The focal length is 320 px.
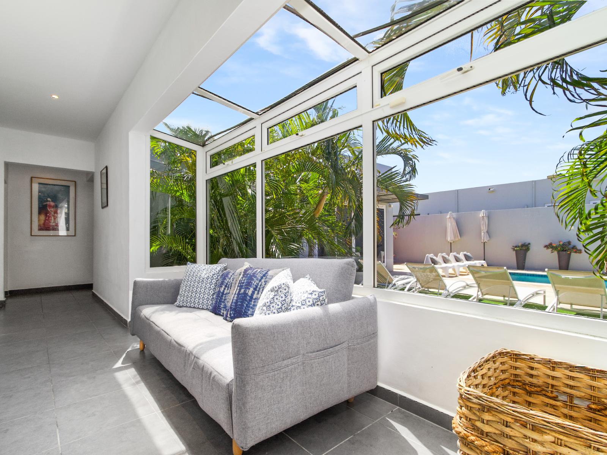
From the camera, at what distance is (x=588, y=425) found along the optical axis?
1.28 meters

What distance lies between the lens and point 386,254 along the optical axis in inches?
90.7

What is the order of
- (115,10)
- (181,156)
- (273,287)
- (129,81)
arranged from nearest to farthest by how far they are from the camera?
(273,287)
(115,10)
(129,81)
(181,156)

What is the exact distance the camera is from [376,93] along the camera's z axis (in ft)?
7.47

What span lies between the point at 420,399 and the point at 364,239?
1073 millimetres

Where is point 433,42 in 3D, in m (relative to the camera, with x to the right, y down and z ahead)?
(0.79, -1.12, 1.94)

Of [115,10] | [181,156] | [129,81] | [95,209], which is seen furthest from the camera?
[95,209]

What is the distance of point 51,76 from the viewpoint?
3.67 metres

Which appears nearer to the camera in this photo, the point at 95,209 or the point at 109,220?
the point at 109,220

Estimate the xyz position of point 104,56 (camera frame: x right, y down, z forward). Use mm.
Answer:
(-2067, -1780, 3340)

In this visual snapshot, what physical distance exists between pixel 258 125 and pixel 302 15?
1.55 m

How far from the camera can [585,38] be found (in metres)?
1.39

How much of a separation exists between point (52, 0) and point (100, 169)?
3529 millimetres

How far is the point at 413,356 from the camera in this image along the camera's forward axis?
1985 millimetres

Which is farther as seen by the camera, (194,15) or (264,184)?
(264,184)

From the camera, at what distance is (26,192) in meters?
6.20

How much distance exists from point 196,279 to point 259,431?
5.89 ft

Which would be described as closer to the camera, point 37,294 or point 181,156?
point 181,156

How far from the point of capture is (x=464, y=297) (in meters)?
1.87

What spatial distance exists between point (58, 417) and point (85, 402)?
0.17 metres

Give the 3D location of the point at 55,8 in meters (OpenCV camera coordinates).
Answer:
(-2.04, -1.80, 2.65)

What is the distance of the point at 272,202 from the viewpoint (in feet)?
11.2

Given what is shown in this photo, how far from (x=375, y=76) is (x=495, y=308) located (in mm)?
1690
